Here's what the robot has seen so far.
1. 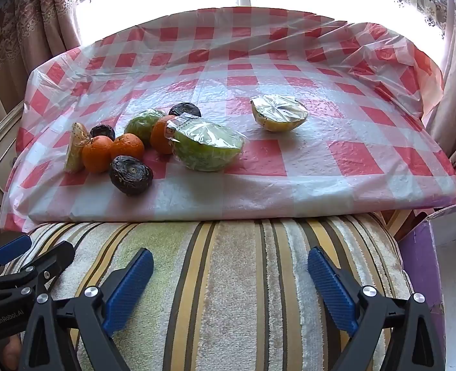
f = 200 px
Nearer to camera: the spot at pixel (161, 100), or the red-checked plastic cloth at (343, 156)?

the red-checked plastic cloth at (343, 156)

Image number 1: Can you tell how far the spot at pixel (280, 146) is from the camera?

around 20.0 centimetres

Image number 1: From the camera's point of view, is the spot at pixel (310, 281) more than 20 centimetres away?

nope

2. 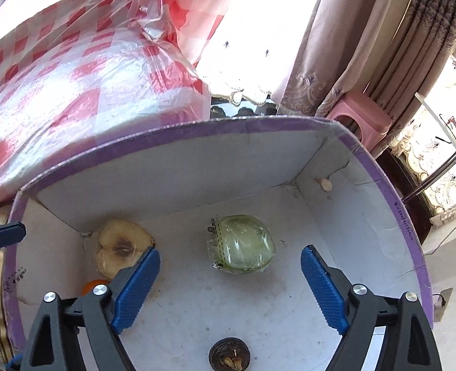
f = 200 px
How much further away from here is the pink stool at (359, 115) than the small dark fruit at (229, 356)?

around 60.3 centimetres

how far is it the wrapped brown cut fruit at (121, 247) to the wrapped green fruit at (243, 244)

around 11.6 centimetres

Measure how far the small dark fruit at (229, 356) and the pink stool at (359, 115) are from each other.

around 98.5 centimetres

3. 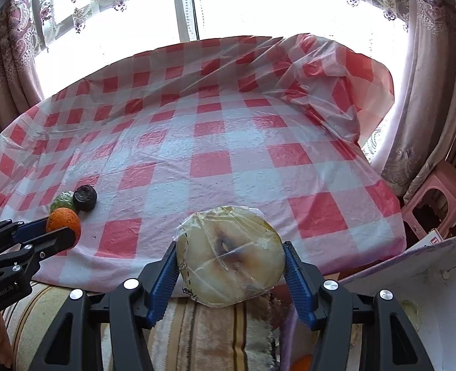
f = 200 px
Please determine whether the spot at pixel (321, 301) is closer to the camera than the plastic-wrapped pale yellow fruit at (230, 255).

yep

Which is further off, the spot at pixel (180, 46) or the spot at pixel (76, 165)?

the spot at pixel (180, 46)

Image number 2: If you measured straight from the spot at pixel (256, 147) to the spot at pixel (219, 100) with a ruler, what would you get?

around 101.6 centimetres

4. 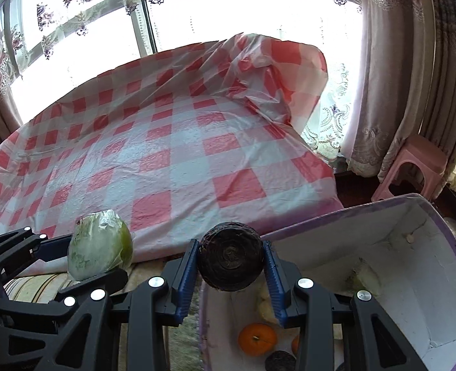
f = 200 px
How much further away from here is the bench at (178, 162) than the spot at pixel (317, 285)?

around 23.0 centimetres

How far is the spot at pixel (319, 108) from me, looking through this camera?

around 92.0 centimetres

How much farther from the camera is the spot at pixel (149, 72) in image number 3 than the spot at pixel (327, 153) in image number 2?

33.1 centimetres

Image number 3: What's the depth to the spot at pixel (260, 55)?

around 47.0 centimetres

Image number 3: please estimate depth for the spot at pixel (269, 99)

around 45.6 centimetres

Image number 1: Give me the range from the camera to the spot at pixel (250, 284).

around 10.3 centimetres

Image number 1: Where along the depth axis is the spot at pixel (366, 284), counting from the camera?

around 9.2 centimetres

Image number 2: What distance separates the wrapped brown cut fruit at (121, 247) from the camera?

around 16.1 centimetres

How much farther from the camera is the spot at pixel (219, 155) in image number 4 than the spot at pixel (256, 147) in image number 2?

12.3 centimetres

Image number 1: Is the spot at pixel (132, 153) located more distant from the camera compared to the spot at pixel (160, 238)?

yep

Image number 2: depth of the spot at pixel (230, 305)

around 17.5 centimetres

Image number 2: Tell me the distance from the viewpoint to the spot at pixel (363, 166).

around 16.1 centimetres

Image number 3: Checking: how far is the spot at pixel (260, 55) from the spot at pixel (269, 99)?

around 15.4 centimetres

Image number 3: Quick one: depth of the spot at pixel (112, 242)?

around 19.7 centimetres

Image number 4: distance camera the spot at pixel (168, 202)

around 24.2 centimetres

